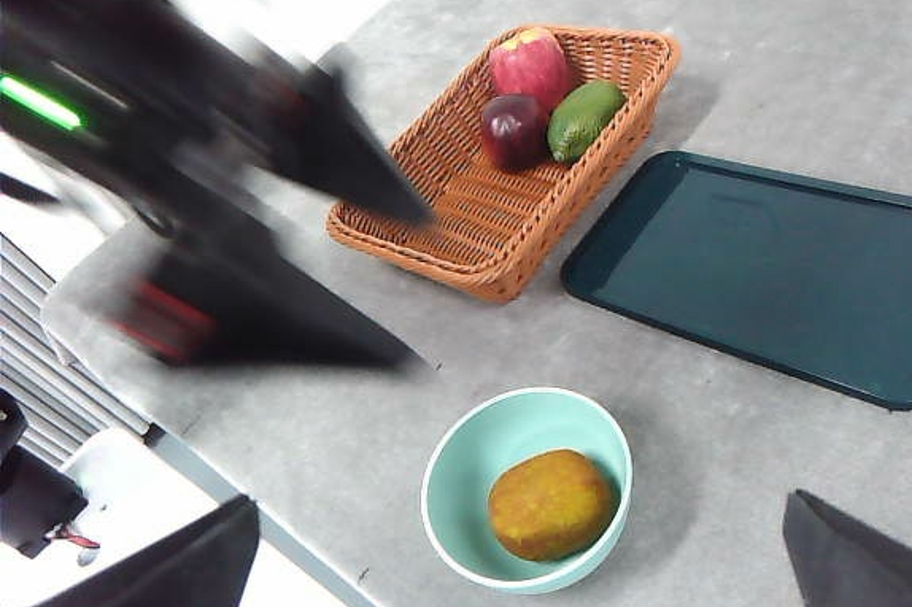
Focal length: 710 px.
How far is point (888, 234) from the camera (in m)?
0.482
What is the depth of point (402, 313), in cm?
57.8
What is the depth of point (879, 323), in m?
0.442
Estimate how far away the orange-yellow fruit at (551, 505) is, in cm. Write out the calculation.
Physical span ≈ 6.9 cm
Opposite edges: (495, 532), (609, 479)
Span in the image = √((609 − 495)² + (532 − 479)²) = 126 px
Distance from the camera = focal length × physical span / span in the image = 710 × 6.9 / 126 = 38.9 cm
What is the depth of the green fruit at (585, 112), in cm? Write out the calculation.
Physical span ≈ 7.6 cm
Opposite edges: (551, 153), (611, 81)
Span in the image = √((611 − 551)² + (153 − 81)²) = 94 px
Distance from the camera = focal length × physical span / span in the image = 710 × 7.6 / 94 = 57.4 cm
